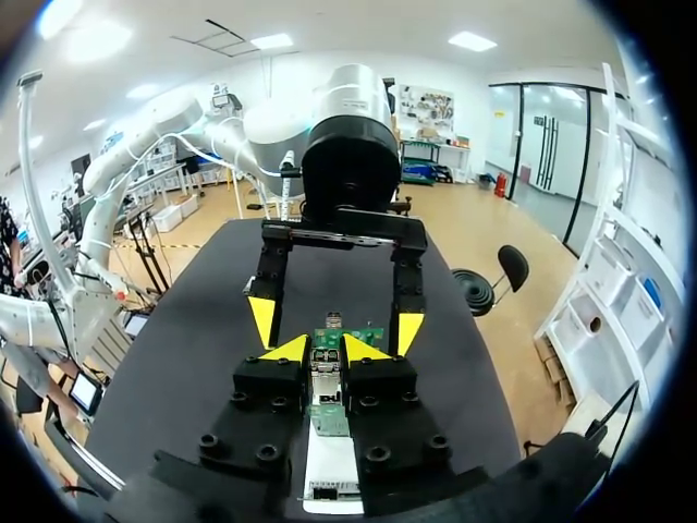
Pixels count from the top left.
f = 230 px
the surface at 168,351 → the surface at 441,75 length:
477.7 centimetres.
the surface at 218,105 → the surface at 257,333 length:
447.4 centimetres.
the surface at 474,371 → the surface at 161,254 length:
278.0 centimetres.
